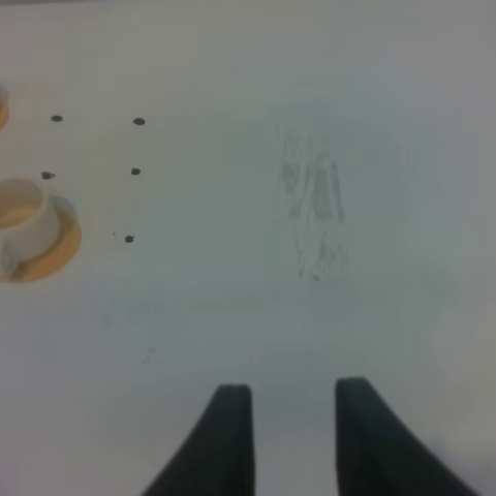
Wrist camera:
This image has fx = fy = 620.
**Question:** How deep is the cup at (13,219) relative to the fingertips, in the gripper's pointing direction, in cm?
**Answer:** Looks like 34 centimetres.

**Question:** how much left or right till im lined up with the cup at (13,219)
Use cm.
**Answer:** Best guess: 18 centimetres to the left.

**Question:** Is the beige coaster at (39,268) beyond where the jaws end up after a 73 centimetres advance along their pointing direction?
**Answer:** no

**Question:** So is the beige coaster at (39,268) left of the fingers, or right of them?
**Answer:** Left, as far as I can tell.

